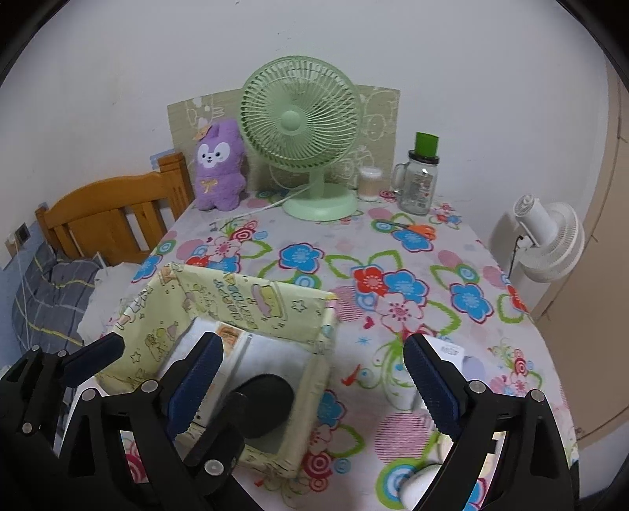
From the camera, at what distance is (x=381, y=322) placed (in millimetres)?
295

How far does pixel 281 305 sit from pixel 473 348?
9.94 inches

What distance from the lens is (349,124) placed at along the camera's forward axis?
0.335 m

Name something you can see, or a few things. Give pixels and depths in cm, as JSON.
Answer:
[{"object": "yellow cartoon-print box", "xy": [252, 303], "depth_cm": 23.6}]

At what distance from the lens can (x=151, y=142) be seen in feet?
1.663

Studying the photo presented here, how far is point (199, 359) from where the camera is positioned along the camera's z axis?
0.086 metres

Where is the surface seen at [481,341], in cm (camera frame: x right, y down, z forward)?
(22.9, 9.8, 26.0)

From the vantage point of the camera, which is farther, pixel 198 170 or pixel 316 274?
pixel 198 170

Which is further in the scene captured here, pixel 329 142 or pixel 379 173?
pixel 379 173

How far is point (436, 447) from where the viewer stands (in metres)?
0.170

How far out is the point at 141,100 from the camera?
417mm

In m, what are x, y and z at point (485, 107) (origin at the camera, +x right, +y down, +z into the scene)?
(0.476, -0.446, 0.423)

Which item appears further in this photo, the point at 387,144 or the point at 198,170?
the point at 387,144

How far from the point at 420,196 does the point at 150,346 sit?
55.0 centimetres

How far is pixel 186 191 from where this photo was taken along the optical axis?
1.889ft

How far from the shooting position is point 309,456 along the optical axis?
0.584 ft

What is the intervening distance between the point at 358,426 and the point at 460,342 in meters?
0.172

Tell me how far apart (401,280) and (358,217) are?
0.196 metres
